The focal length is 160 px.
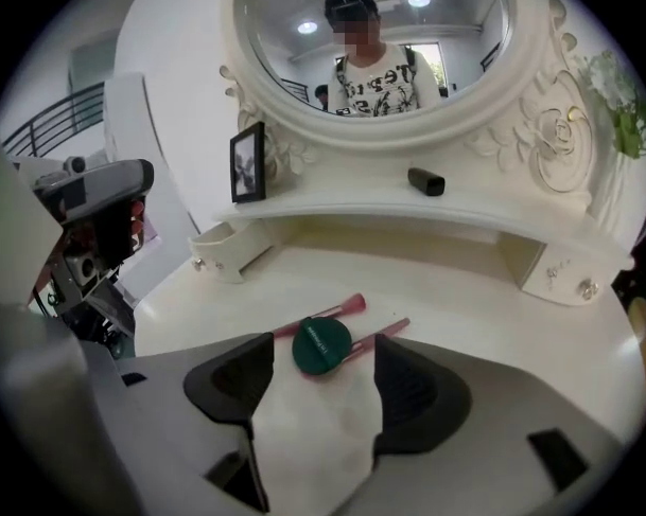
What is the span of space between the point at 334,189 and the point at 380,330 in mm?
211

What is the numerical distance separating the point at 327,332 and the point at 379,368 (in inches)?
2.22

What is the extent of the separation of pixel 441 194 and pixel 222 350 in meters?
0.221

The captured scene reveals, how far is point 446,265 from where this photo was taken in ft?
0.595

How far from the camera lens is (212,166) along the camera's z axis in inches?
19.35

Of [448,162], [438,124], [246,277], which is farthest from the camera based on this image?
[246,277]

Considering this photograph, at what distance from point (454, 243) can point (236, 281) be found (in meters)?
0.356

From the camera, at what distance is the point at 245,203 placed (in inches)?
12.27

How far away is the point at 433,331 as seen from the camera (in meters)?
0.125

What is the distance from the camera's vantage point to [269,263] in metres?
0.272

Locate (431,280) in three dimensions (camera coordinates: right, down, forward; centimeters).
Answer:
(12.9, 2.7, 17.0)

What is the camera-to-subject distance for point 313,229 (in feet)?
1.128

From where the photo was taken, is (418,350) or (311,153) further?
(311,153)

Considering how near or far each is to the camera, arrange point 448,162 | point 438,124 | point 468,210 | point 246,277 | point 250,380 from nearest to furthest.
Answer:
point 250,380
point 468,210
point 438,124
point 448,162
point 246,277

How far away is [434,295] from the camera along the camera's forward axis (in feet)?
0.505

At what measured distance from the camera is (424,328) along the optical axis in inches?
5.08

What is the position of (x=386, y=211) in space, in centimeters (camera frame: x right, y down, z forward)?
(6.4, -4.7, 15.1)

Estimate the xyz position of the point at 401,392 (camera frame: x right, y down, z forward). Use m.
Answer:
(0.037, 0.064, 0.058)

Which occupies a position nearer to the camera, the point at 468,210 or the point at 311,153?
the point at 468,210

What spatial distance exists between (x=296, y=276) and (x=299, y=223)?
0.157m

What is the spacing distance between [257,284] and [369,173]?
252 mm

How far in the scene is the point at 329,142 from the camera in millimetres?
223

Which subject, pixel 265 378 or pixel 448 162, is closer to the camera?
pixel 265 378
